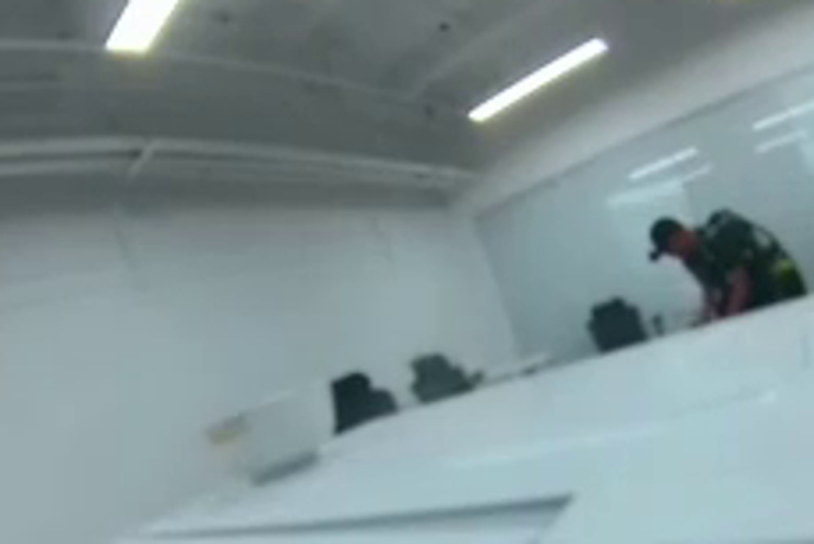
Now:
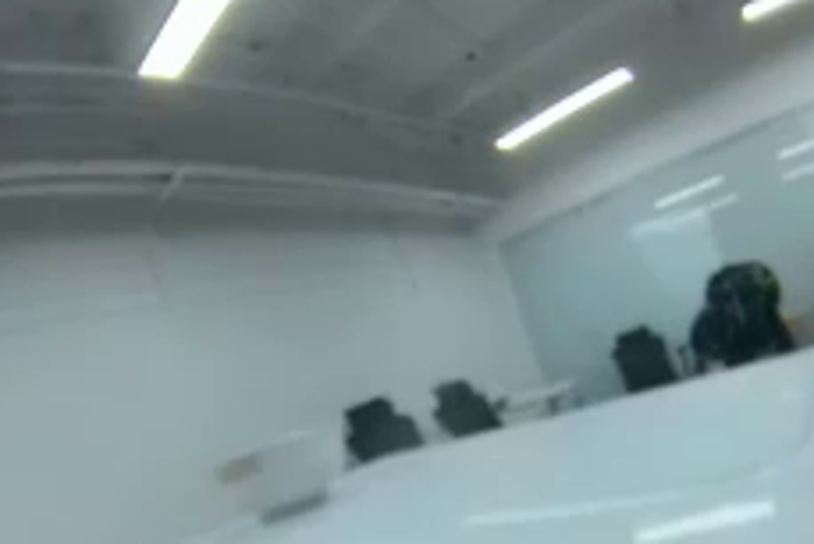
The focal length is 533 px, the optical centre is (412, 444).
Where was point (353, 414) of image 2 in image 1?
[334, 385]
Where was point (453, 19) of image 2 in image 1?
out of view
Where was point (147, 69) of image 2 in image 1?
[114, 43]
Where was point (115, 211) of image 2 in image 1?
[83, 189]
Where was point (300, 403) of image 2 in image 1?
[277, 375]
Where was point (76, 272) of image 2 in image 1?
[45, 252]
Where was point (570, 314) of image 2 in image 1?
[545, 286]
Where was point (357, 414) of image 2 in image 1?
[337, 386]
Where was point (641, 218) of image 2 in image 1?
[615, 190]
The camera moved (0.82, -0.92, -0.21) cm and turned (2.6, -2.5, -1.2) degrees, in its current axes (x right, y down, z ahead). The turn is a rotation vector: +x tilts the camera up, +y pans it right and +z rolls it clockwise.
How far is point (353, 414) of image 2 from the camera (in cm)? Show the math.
Match in image 1: (334, 385)
Lens distortion: small
Corrected for the turn = (334, 385) rotated by (-2.6, 2.5, 1.2) degrees = (359, 408)
Parallax in x = 359 − 353 = 6 px, too small to triangulate
Depth ≈ 361.9 cm
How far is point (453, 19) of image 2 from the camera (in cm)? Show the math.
Match in image 1: out of view, so can't triangulate
Depth ≈ 356.9 cm
